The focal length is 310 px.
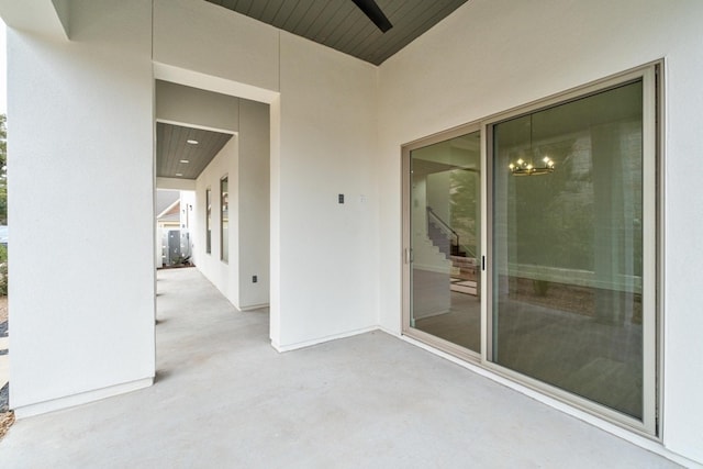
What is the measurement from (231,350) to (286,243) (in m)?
1.31

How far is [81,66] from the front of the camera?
7.63 ft

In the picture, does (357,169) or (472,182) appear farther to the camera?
(357,169)

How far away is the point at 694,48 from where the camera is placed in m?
1.68

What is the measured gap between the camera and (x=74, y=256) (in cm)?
231

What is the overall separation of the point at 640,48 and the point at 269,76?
2.97 meters

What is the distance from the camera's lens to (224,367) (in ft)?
9.62

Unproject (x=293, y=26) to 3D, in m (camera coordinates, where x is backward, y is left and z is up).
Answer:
(-3.19, 0.60, 2.16)

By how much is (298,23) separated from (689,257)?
143 inches

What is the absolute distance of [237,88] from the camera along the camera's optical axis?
10.2 ft

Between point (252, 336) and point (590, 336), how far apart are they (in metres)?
3.36

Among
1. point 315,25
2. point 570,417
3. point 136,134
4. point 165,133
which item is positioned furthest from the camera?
point 165,133

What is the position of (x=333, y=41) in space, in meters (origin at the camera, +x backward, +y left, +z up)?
(-3.46, 0.20, 2.19)

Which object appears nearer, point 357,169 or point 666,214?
point 666,214

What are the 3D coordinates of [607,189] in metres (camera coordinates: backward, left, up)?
(-2.07, -1.73, 0.30)

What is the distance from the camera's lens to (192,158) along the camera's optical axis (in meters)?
7.16

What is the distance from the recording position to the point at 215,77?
9.49ft

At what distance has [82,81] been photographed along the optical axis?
7.64 ft

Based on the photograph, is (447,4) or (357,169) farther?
(357,169)

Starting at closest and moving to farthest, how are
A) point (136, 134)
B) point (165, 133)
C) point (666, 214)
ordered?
point (666, 214) < point (136, 134) < point (165, 133)

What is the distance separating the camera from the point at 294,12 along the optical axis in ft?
9.72

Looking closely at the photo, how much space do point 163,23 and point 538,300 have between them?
3898 millimetres

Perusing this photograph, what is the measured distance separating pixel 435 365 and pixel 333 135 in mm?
2729
